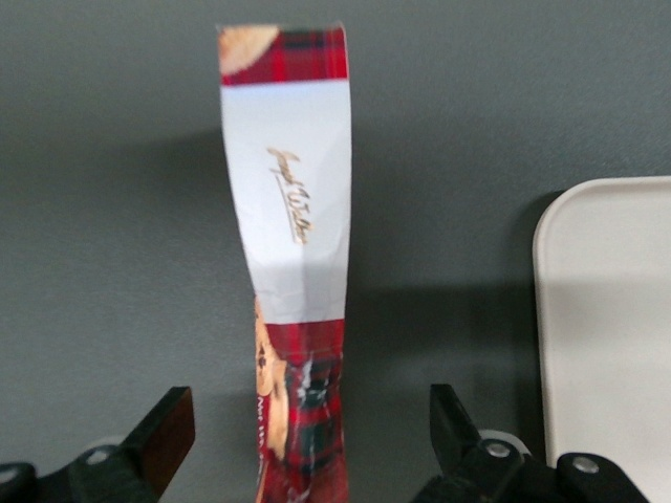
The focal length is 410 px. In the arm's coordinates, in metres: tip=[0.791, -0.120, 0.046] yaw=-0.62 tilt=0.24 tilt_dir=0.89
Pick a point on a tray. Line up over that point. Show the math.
Tray: at (608, 314)
Going straight down, the gripper lands at: (308, 387)
Offset right in the image ~ 0.148 m
Offset up in the image ~ 0.023 m
Image right, in the arm's axes = (cos(yaw), sin(yaw)) = (cos(-0.62), sin(-0.62)) = (0.814, -0.581)
Image up, in the arm's axes = (-sin(yaw), cos(yaw)) = (0.581, 0.814)
Move = offset right * image right + offset up * image up = 0.148 * (0.814, -0.581) + 0.023 * (0.581, 0.814) = (0.134, -0.067) m
New position = tip + move = (0.791, -0.120) + (0.134, -0.067) = (0.925, -0.187) m
Distance to move = sqrt(0.134**2 + (-0.067)**2) = 0.150 m
Already lined up (within 0.02 m)? 0.150 >= 0.02, so no
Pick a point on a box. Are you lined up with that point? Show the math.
Box: at (287, 262)
Going straight down, the gripper lands at: (308, 387)
Offset right in the image ~ -0.001 m
Offset up in the image ~ 0.046 m
Image right, in the arm's axes = (cos(yaw), sin(yaw)) = (cos(-0.62), sin(-0.62)) = (0.814, -0.581)
Image up, in the arm's axes = (-sin(yaw), cos(yaw)) = (0.581, 0.814)
Move = offset right * image right + offset up * image up = -0.001 * (0.814, -0.581) + 0.046 * (0.581, 0.814) = (0.026, 0.038) m
New position = tip + move = (0.791, -0.120) + (0.026, 0.038) = (0.817, -0.082) m
Distance to move = sqrt(0.026**2 + 0.038**2) = 0.046 m
Lined up (within 0.02 m)? 0.046 >= 0.02, so no
